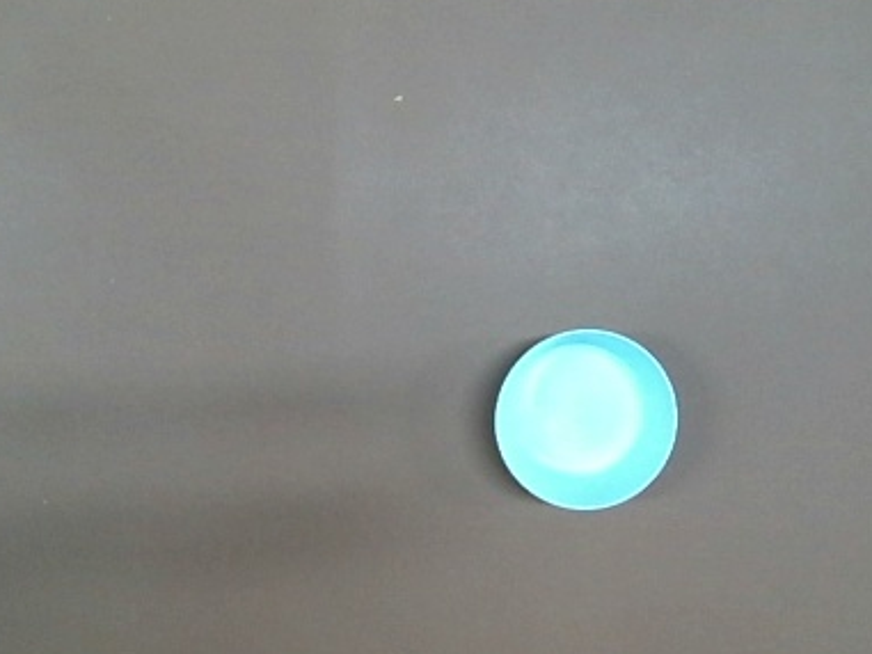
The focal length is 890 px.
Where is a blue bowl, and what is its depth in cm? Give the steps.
Location: (587, 421)
Edge pixels: (493, 420), (678, 420)
Size in the image = 678 - 493 = 185 px
Physical size ≈ 12.3 cm
Depth = focal length × physical size / size in the image = 890 × 12.3 / 185 = 59.2 cm
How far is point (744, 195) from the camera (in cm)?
60.4
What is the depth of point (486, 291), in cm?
61.1
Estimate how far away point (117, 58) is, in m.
0.595
